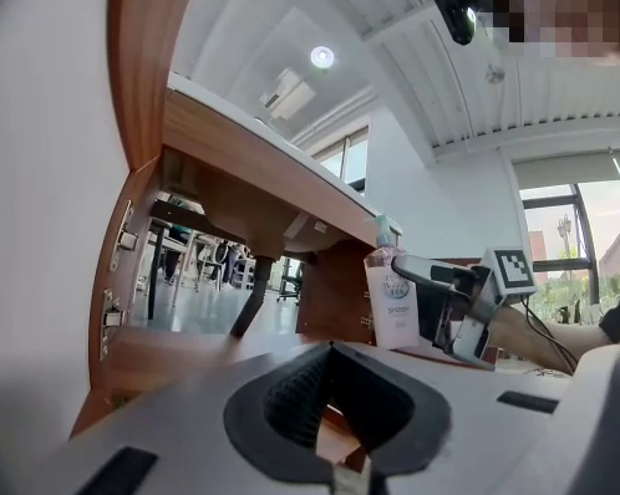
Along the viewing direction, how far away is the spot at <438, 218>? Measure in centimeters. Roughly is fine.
The camera is 218 cm from the spot at <438, 218>.
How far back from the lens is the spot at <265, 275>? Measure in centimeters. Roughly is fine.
Somewhere near 41 cm.
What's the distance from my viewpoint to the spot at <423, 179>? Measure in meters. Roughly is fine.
I'd estimate 2.46 m.
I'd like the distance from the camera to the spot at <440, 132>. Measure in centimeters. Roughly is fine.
I'd say 204 cm.
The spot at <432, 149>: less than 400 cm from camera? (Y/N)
Y
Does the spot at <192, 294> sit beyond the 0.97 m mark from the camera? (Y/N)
Y
